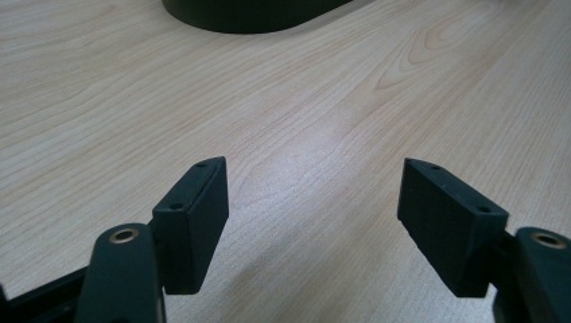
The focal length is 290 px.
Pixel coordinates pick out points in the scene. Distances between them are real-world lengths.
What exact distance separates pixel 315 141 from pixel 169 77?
10.8cm

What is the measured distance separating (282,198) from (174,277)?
7.6 centimetres

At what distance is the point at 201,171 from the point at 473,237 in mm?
73

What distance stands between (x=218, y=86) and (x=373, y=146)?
10.5cm

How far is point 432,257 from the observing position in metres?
0.082

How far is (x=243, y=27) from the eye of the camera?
0.228 meters

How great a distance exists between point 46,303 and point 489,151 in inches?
7.97

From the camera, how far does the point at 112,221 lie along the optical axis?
0.128 metres

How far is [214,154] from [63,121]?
89mm

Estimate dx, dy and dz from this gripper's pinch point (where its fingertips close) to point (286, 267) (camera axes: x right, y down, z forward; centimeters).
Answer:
(-0.9, 3.6, 0.7)

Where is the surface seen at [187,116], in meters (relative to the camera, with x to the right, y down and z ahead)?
(-0.058, -0.027, 0.172)

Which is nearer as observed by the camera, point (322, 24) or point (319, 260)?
point (319, 260)

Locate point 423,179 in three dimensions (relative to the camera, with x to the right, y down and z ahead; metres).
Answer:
(0.040, 0.005, 0.085)

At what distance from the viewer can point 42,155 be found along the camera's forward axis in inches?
5.81

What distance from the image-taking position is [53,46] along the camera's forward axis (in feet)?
0.679

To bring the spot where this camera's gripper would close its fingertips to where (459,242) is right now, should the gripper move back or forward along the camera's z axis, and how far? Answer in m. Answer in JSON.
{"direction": "back", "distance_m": 0.043}

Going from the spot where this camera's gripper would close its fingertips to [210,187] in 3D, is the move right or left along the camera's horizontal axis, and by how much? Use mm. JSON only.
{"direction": "left", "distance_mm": 31}

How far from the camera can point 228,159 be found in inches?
6.05

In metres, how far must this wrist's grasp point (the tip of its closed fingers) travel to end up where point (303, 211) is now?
0.029

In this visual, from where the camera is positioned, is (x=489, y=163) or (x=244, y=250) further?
(x=489, y=163)

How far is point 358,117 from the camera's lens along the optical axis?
0.180 metres

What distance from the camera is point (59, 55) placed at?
20.1cm

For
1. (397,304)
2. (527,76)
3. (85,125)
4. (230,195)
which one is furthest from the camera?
(527,76)

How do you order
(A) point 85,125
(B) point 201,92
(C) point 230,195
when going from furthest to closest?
(B) point 201,92 → (A) point 85,125 → (C) point 230,195

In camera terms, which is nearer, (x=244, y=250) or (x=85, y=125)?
(x=244, y=250)

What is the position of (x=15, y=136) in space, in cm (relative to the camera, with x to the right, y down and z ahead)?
(-14.3, -1.3, 15.4)

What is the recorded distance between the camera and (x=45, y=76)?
186 millimetres
